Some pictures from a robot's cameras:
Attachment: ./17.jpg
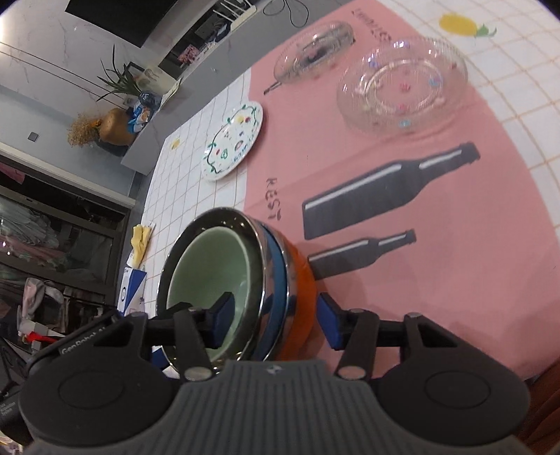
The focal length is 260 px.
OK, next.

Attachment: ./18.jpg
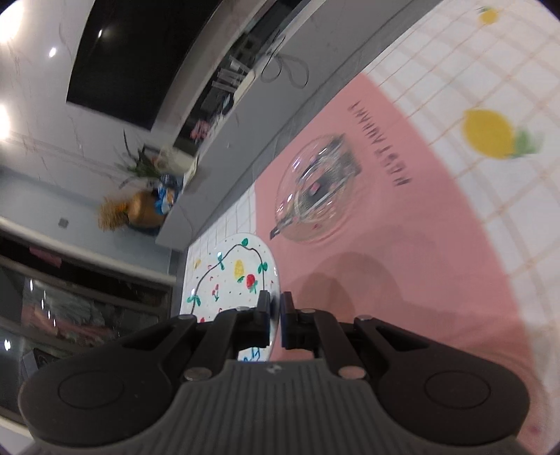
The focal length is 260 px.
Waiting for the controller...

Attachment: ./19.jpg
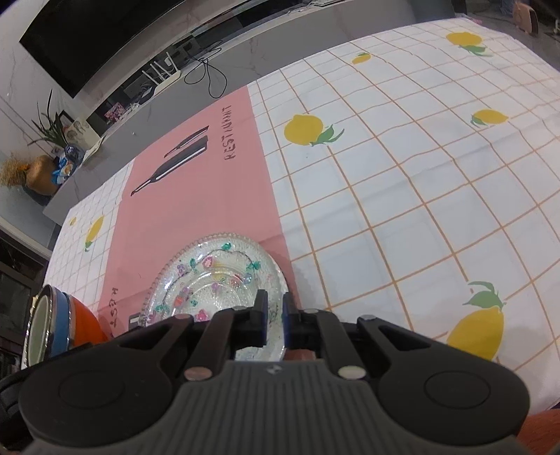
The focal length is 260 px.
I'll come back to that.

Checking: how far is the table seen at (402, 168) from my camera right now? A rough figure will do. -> Roughly 206 millimetres.
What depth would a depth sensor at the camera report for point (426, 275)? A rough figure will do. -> Roughly 157 millimetres.
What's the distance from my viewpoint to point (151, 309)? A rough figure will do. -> Roughly 221 millimetres.
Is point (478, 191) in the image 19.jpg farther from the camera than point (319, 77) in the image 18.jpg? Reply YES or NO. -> NO.
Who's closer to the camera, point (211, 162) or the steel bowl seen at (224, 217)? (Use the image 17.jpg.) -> The steel bowl seen at (224, 217).
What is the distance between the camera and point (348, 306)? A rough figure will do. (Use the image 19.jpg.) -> Roughly 172 millimetres.
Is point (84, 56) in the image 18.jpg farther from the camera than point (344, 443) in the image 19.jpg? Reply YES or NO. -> YES.
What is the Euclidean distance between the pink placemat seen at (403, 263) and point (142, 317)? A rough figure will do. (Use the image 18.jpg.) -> Roughly 2677 millimetres.
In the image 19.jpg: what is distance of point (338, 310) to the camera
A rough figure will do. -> Roughly 174 millimetres.
